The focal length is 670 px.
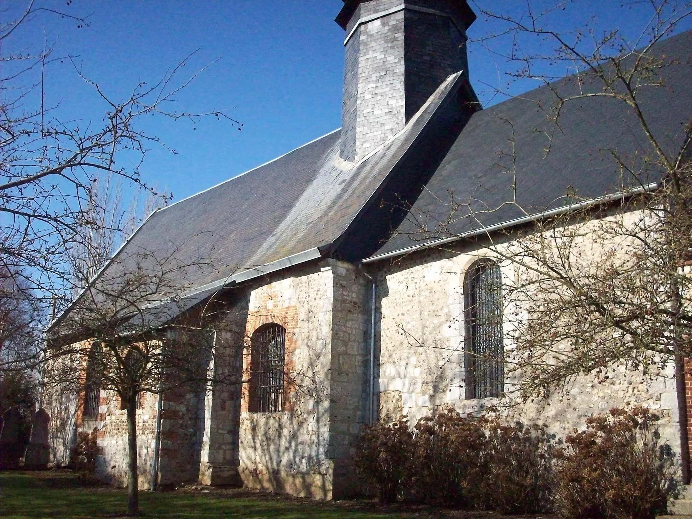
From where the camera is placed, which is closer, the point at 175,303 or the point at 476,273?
the point at 476,273

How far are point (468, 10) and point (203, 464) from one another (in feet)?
34.5

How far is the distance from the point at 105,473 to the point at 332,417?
18.3 ft

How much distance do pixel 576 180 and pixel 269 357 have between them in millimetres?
5829

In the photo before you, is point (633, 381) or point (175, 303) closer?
point (633, 381)

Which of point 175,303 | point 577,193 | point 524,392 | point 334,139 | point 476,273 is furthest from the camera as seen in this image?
point 334,139

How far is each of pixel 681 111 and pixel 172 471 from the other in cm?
955

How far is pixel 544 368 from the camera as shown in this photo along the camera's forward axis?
560 cm

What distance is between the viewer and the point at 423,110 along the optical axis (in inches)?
496

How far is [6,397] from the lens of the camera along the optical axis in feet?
54.4

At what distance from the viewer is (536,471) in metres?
7.77

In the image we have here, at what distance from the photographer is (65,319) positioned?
8.21 metres

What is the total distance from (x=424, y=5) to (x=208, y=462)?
381 inches

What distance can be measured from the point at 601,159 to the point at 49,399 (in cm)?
1389

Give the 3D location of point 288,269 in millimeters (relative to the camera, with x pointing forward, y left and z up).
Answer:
(11141, 961, -161)

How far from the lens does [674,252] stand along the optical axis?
456cm

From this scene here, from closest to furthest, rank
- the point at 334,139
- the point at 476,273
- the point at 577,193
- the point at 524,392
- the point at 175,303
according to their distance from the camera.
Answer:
the point at 524,392 < the point at 577,193 < the point at 476,273 < the point at 175,303 < the point at 334,139

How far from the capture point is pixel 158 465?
1128 centimetres

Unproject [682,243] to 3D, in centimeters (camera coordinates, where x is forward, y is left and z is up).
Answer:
(452, -228, 11)

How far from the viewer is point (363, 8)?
14.1 m

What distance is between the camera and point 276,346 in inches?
448

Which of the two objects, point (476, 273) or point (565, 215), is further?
point (476, 273)

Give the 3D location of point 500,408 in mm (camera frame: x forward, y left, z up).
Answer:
(8273, -1910, -1848)
